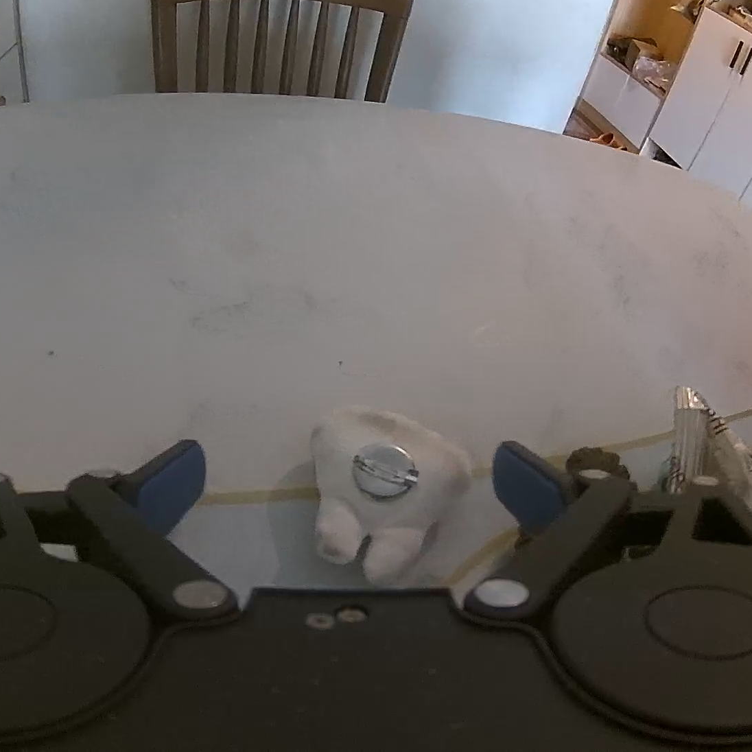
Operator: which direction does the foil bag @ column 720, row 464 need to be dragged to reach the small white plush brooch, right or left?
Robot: left
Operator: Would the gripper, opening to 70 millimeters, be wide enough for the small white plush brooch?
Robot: Yes
